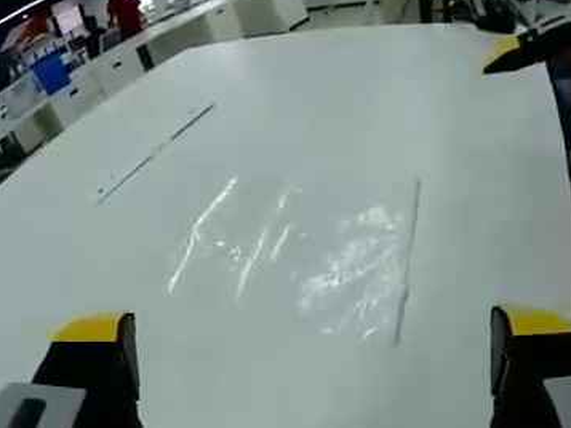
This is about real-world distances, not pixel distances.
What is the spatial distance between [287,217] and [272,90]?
0.343 meters

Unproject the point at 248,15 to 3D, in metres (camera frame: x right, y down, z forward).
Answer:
(-0.494, -2.397, 3.607)

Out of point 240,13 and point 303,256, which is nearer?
point 303,256

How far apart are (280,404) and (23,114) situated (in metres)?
2.420

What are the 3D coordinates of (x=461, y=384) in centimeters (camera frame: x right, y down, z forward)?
(10.6, 11.2, 17.3)

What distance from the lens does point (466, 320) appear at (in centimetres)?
20.2

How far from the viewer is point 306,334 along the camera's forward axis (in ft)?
0.781

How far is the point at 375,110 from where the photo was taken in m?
0.432

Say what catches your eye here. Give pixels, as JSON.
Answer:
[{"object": "big white round-edged table", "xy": [31, 301]}]

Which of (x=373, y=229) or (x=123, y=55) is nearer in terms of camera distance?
(x=373, y=229)

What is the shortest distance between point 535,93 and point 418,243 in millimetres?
310

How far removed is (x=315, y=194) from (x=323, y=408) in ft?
0.698

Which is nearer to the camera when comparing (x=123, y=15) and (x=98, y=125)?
(x=98, y=125)

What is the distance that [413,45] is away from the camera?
0.583 m

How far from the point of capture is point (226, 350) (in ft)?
0.804

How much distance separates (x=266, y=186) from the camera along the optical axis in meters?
0.382

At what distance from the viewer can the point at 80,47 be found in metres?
3.698

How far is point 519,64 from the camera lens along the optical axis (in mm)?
235
